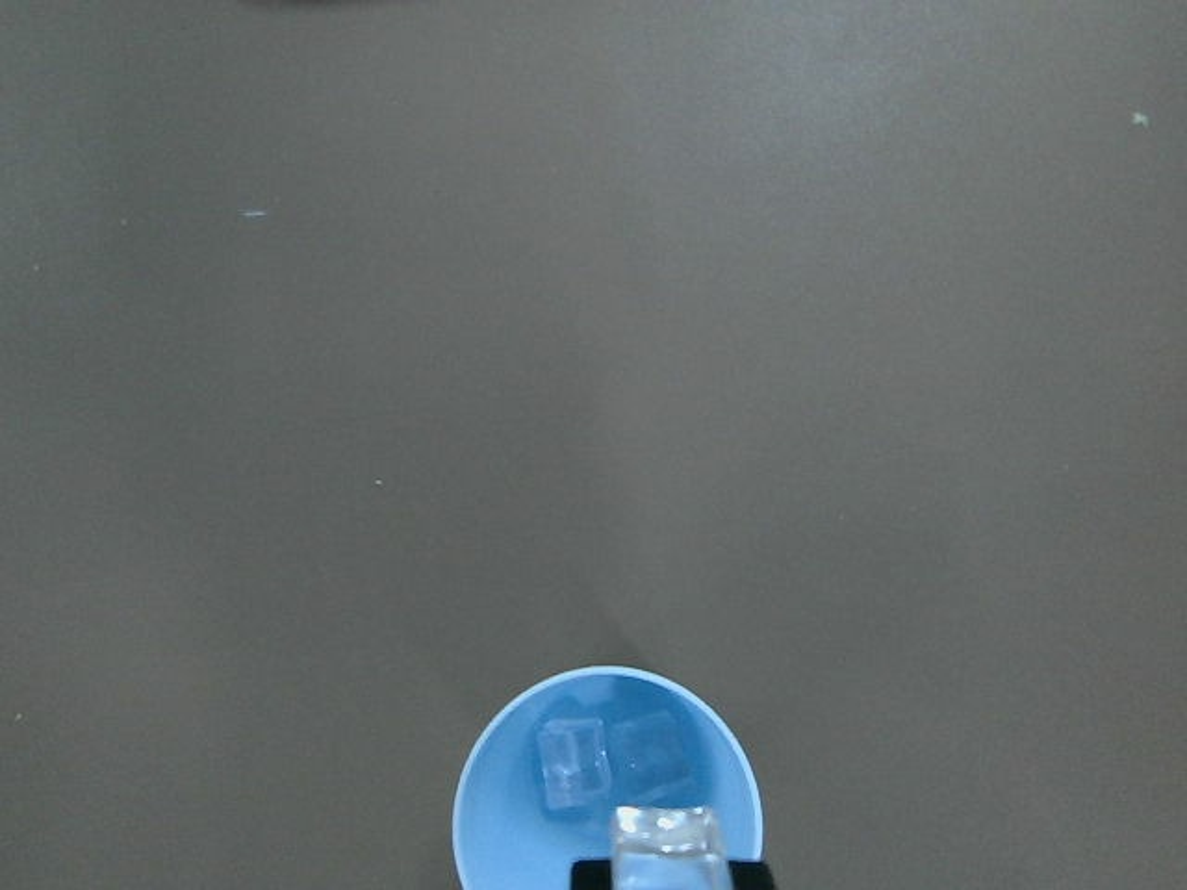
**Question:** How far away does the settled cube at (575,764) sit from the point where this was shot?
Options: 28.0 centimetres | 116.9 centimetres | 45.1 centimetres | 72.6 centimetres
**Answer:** 28.0 centimetres

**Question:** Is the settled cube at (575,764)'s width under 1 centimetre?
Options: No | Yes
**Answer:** No

